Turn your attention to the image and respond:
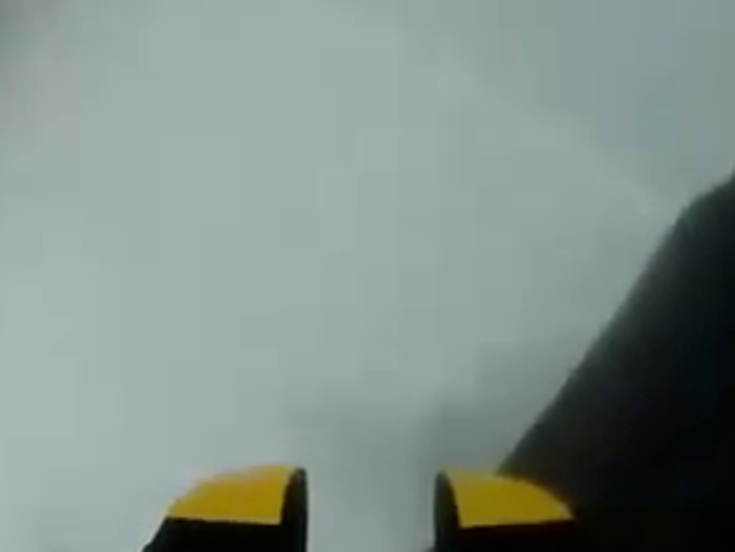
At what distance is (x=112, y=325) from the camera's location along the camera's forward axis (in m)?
0.781

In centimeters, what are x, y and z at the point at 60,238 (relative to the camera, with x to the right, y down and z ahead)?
(-54.8, -5.6, 82.2)

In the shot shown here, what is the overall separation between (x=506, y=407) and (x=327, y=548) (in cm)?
34.1

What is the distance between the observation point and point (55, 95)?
0.842 meters

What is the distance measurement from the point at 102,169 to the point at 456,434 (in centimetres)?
69.7

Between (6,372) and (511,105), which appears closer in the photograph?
(511,105)

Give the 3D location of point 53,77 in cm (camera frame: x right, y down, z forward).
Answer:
(-62.5, -37.8, 84.8)

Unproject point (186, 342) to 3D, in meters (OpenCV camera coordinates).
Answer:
(-0.271, 0.104, 0.754)

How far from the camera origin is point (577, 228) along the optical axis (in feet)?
1.970

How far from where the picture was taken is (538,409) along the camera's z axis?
0.615m

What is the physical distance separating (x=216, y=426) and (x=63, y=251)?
1.372 feet

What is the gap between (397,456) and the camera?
67.1cm

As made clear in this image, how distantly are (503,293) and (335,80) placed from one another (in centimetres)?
36.9

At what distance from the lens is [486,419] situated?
637 millimetres

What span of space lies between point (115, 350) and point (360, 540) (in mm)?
481

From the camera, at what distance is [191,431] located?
74.6 centimetres

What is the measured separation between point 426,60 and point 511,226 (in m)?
0.248

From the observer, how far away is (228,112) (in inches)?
29.25

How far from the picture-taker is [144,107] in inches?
30.81

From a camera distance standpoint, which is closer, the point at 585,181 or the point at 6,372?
the point at 585,181
